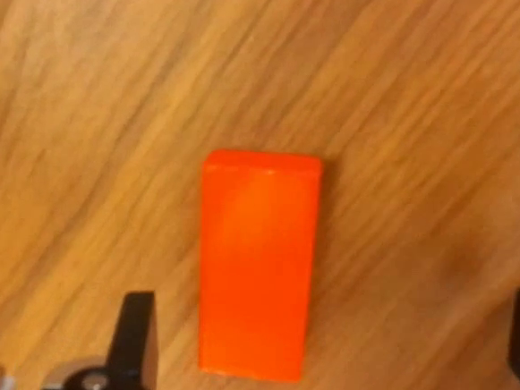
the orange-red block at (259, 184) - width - 2.9 centimetres
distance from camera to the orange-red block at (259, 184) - 16.1 centimetres
